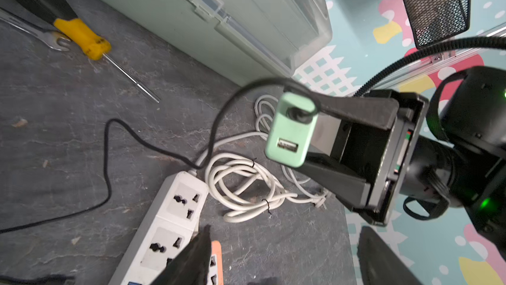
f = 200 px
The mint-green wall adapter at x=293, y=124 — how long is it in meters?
0.041m

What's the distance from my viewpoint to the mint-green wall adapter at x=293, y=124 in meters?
0.123m

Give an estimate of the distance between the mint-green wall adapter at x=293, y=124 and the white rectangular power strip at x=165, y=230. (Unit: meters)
0.196m

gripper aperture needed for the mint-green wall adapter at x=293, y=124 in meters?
0.025m

